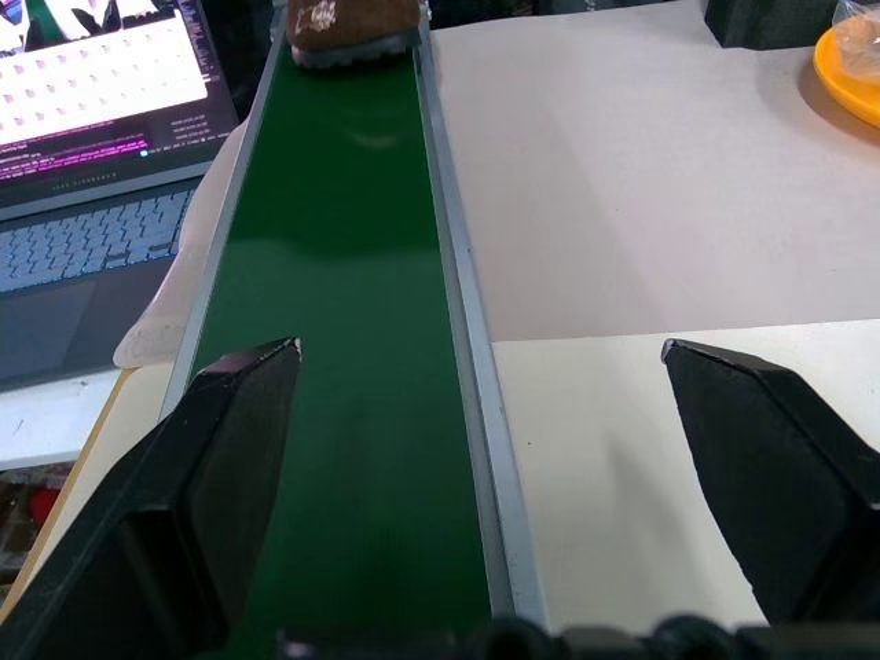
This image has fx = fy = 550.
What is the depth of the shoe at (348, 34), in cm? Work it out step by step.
Physical size ≈ 7.3 cm
Edge pixels: (286, 34), (414, 34)
Size in the image = 414 - 286 = 128 px
Depth = focal length * physical size / size in the image = 550 * 7.3 / 128 = 31.4 cm
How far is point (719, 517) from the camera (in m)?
0.086
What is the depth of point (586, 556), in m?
0.164
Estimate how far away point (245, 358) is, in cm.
8.7
